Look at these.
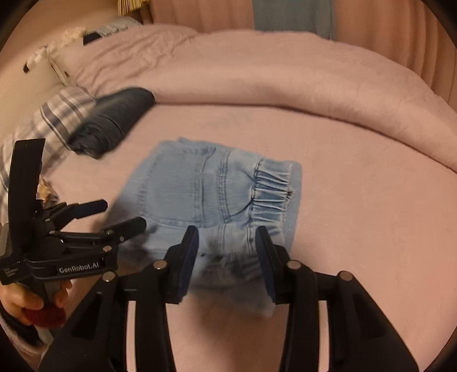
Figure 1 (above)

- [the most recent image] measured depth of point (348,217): 17.9 centimeters
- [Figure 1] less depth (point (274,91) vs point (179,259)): point (179,259)
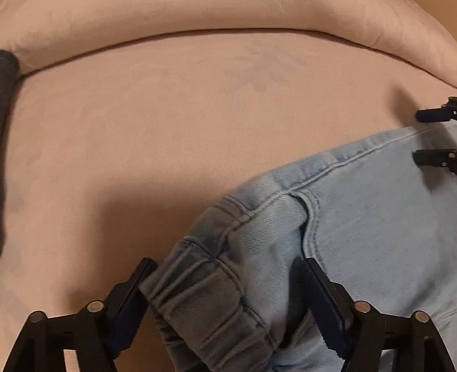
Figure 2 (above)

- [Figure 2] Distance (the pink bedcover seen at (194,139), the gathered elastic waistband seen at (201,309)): 11.1 centimeters
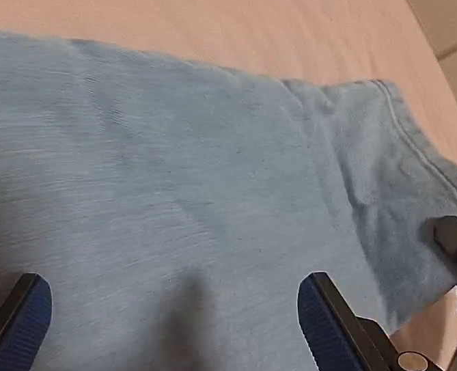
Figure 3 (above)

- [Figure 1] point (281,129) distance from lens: 28.3 centimeters
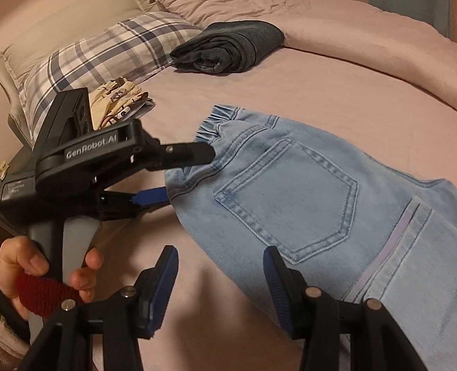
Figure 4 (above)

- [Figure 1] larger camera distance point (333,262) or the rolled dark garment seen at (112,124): the rolled dark garment seen at (112,124)
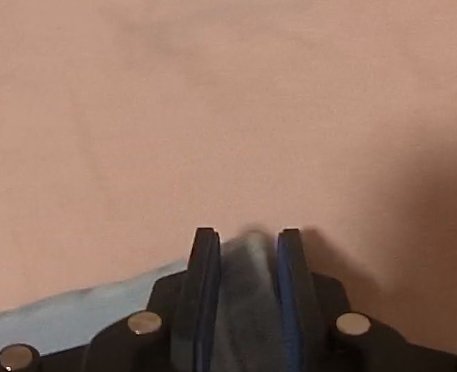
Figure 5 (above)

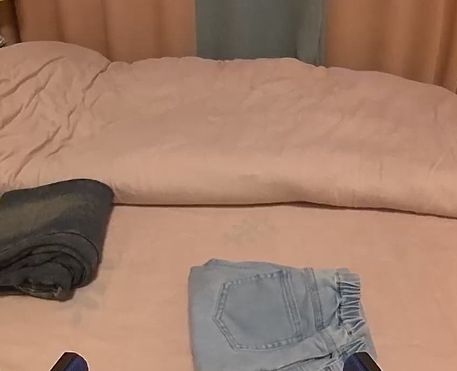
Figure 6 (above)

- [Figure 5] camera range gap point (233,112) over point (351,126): 2.0 centimeters
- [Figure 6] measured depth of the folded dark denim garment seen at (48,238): 39.5 centimeters
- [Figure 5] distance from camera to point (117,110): 17.7 centimeters
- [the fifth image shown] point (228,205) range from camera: 13.3 centimeters
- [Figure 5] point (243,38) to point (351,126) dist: 5.8 centimeters
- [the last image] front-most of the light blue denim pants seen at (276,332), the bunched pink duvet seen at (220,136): the light blue denim pants
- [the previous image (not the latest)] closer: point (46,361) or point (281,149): point (46,361)
